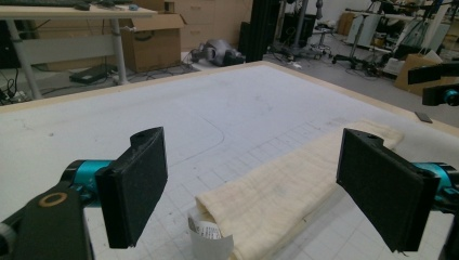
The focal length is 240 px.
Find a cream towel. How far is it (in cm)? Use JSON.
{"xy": [262, 207], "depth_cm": 21.2}
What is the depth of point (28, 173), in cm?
23.7
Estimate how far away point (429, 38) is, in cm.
273.6
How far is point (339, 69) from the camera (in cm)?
309.4
